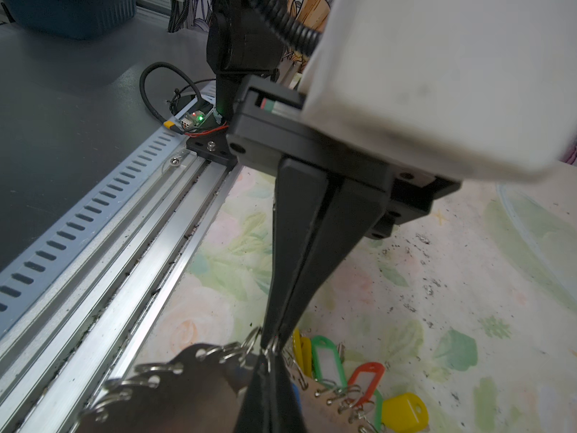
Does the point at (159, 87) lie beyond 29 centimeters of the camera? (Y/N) Y.
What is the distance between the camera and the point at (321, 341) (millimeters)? Close to 201 millimeters.
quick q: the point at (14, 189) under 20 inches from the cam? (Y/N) Y.
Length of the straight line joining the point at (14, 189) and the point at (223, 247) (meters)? My estimate is 0.214 meters.
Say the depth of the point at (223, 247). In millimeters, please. The point at (223, 247) sits about 239 millimeters away.
